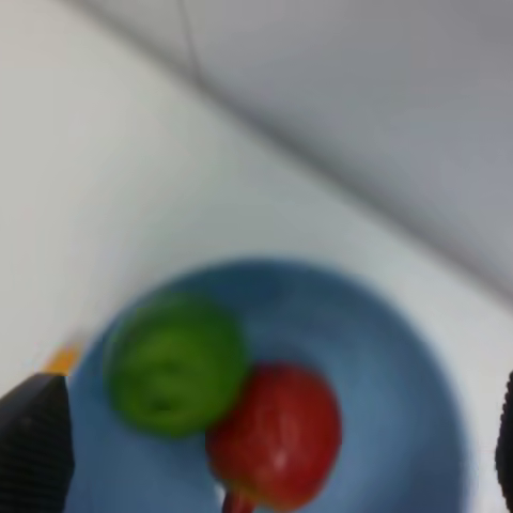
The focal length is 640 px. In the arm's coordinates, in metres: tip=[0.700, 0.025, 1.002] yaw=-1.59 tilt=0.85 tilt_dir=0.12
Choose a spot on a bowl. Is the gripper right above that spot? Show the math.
Bowl: at (391, 364)
Going straight down, the gripper lands: below the image
Error right in the image ≈ 0.026 m
Error up in the image ≈ 0.075 m
Image right, in the arm's axes = (cos(yaw), sin(yaw)) = (cos(-1.59), sin(-1.59)) = (-0.019, -1.000)
Image up, in the arm's axes = (-sin(yaw), cos(yaw)) = (1.000, -0.019)
Move = error right × image right + error up × image up = 0.026 × (-0.019, -1.000) + 0.075 × (1.000, -0.019) = (0.075, -0.027) m
Target = tip + move = (0.700, 0.025) + (0.075, -0.027) = (0.775, -0.002) m
Length of the move = √(0.075² + (-0.027)²) = 0.080 m
Lined up (within 0.02 m)? 0.080 ≥ 0.02, so no
